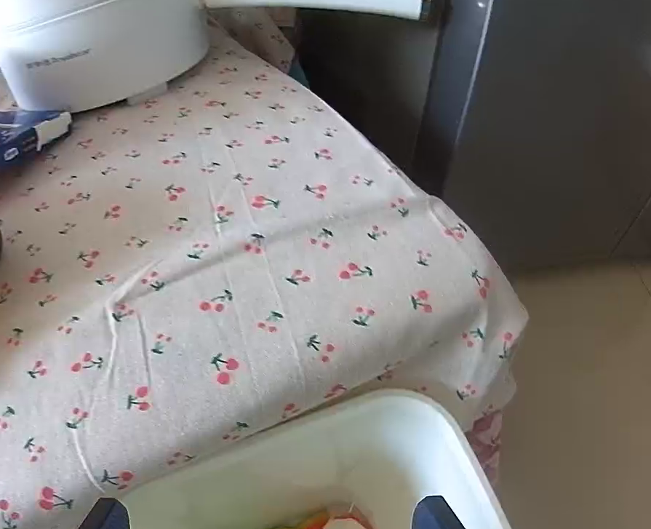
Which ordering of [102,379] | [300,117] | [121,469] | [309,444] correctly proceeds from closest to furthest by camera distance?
[121,469], [102,379], [309,444], [300,117]

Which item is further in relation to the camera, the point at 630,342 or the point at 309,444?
the point at 630,342

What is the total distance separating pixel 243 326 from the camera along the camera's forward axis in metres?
0.224

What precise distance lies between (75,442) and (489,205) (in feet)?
1.587

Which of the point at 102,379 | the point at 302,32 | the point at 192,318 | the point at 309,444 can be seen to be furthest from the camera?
the point at 302,32

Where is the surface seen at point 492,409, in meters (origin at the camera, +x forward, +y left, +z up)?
(0.307, -0.128, -0.101)

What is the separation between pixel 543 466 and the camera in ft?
1.610

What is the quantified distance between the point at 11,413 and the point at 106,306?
80 millimetres

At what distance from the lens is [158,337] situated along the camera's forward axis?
0.219 m

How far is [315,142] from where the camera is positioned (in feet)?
1.103

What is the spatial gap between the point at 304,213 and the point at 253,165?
2.53 inches

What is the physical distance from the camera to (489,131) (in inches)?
16.67

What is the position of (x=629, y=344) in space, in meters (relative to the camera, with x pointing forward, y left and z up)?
(0.639, -0.528, -0.096)

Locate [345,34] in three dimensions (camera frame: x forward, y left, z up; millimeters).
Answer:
(612, -38, 350)

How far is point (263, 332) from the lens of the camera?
0.222m

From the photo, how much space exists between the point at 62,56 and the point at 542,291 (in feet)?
2.349

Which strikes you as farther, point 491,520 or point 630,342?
point 630,342

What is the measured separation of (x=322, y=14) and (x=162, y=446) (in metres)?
0.712

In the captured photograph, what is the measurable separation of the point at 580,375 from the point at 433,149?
1.313ft

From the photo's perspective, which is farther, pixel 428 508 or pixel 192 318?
pixel 192 318

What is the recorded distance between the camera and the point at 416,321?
23.3 centimetres

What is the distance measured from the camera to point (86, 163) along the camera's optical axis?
1.067 feet

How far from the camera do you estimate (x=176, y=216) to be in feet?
0.918
